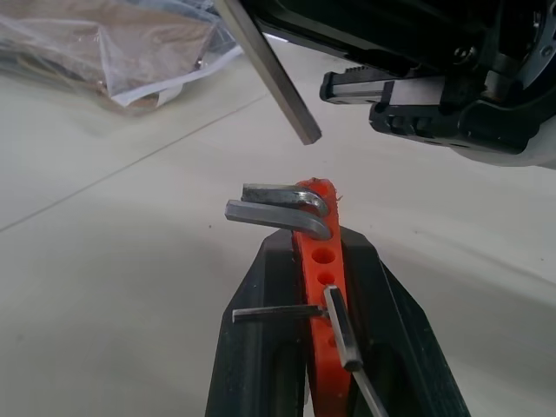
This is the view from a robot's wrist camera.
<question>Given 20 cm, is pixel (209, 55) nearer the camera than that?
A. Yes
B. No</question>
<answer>B. No</answer>
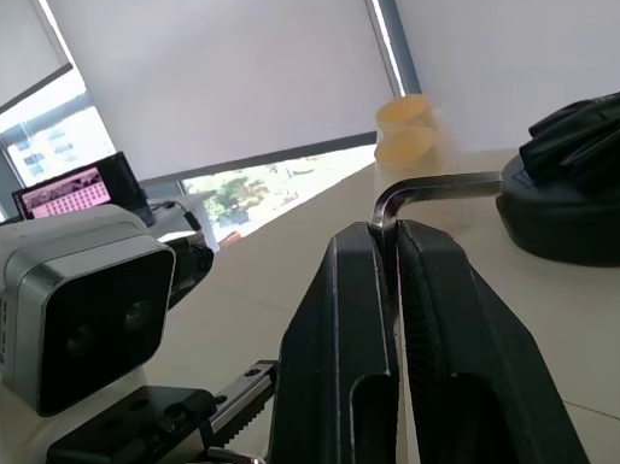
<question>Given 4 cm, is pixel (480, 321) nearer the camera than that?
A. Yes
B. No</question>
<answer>B. No</answer>
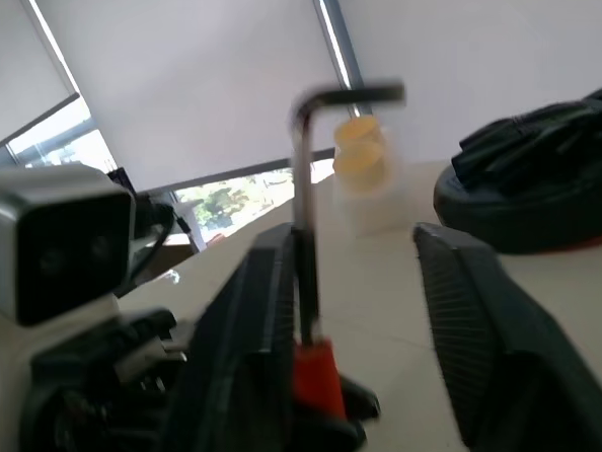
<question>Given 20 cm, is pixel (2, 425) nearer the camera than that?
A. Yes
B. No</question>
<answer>A. Yes</answer>
